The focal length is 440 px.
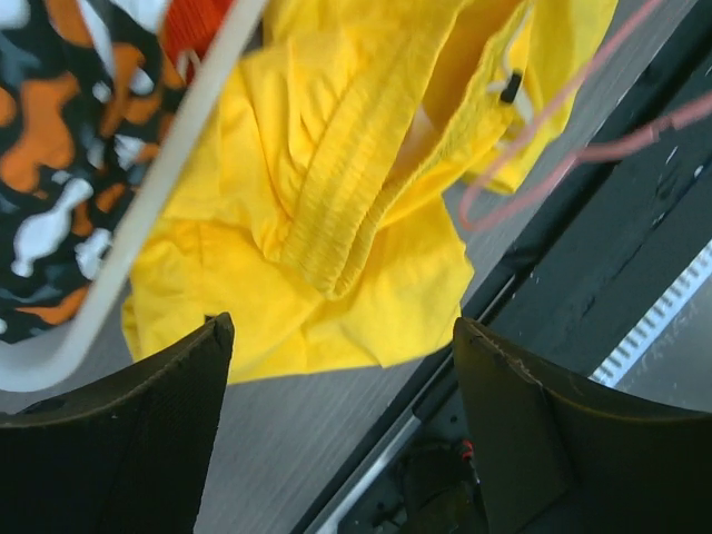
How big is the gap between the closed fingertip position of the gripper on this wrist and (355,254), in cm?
12.8

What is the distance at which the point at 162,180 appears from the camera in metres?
0.229

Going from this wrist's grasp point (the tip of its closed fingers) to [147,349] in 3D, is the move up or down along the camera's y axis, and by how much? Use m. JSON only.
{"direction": "down", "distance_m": 0.033}

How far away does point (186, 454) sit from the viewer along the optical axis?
4.01 inches

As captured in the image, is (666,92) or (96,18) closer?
(96,18)

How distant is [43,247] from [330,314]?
0.181 meters

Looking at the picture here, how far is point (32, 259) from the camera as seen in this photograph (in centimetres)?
21.6

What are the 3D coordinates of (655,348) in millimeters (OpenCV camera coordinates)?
(260, 69, 376)

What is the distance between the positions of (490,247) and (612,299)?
11.6 centimetres

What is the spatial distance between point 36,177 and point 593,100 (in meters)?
0.373

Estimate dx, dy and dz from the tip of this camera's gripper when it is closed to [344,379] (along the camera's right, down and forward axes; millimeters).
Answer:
(-7, 75, 218)

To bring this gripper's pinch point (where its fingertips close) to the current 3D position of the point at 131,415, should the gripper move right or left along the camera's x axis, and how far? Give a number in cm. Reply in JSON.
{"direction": "left", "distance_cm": 3.6}

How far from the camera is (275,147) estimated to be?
278 mm

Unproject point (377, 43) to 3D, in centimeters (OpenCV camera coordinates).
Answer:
(1.3, -14.2, 27.3)

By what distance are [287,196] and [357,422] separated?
0.674 ft

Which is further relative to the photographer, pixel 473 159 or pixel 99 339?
pixel 99 339

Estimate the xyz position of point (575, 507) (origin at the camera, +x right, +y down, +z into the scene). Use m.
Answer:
(0.036, 0.040, 0.072)

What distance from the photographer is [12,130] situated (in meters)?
0.186

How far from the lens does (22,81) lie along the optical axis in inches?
6.88

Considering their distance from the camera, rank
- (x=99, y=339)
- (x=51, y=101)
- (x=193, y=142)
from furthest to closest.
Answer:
(x=99, y=339)
(x=193, y=142)
(x=51, y=101)

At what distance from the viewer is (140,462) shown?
3.14 inches

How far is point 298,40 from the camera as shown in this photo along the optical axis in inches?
10.82

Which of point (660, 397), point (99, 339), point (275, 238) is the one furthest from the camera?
point (660, 397)

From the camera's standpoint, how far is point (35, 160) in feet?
0.633

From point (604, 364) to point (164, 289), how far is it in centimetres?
36.0

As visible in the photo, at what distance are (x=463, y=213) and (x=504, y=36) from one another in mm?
135

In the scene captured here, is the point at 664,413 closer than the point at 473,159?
Yes
